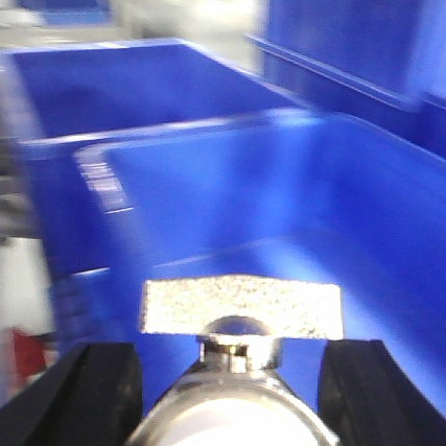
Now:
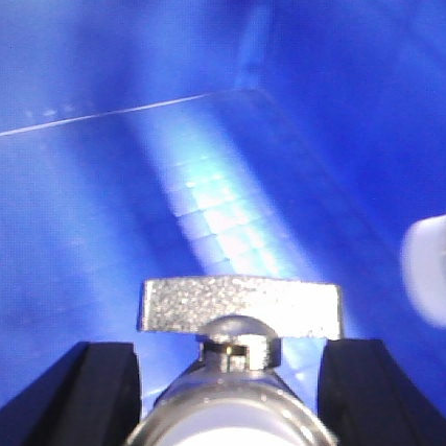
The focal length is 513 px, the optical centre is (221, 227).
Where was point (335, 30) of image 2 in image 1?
[371, 187]
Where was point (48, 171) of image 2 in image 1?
hidden
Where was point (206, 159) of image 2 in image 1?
[299, 269]
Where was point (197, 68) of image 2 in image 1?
[287, 217]
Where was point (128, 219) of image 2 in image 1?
hidden
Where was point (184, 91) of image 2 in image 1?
[279, 232]
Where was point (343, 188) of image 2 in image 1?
[392, 281]
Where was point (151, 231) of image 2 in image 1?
hidden
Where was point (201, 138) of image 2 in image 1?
[293, 258]
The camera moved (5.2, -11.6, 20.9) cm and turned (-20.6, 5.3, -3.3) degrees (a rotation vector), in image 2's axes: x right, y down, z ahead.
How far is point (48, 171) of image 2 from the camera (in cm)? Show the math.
Match in image 1: hidden, so can't triangulate
Depth by eye ≈ 37.1 cm
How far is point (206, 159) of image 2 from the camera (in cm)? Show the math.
Match in image 1: (299, 269)
Lens distortion: small
With the camera's turn undone = (299, 269) rotated by (20.6, -5.3, 3.3) degrees = (255, 84)
Shift in y = 84 - 159 = -75 px
Pixels from centre = 84 - 227 = -143 px
Depth = (focal length · move down - pixels from centre · move ahead) / shift = (513 · (-11.6) - (-143) · 20.9) / (-75) = (-5950.8 - (-2988.7)) / (-75) = -2962.1 / (-75) = 39.5 cm
